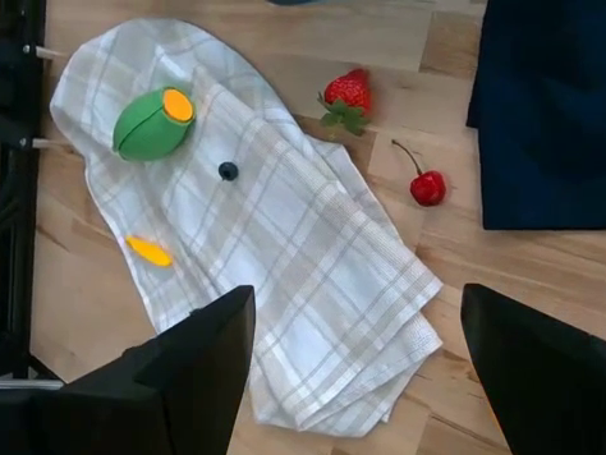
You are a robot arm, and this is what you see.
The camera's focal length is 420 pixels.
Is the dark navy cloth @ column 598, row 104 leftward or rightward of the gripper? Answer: right
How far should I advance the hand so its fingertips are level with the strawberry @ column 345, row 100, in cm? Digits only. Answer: 18.9
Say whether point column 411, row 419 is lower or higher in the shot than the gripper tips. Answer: Lower
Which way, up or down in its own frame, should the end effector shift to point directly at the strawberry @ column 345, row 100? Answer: up
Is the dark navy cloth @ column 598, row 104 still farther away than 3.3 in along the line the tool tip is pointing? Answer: Yes
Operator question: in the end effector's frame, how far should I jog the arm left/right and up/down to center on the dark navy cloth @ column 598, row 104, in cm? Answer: right 13.7, up 4.1
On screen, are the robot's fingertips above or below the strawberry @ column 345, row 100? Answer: Below
